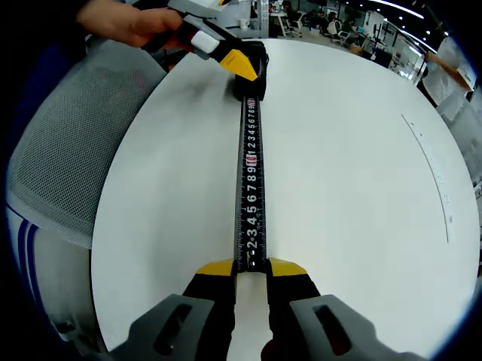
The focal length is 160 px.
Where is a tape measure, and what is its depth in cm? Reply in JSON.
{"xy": [250, 250], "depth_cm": 11.5}
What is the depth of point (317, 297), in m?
0.057
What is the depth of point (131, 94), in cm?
24.5
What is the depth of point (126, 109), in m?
0.242
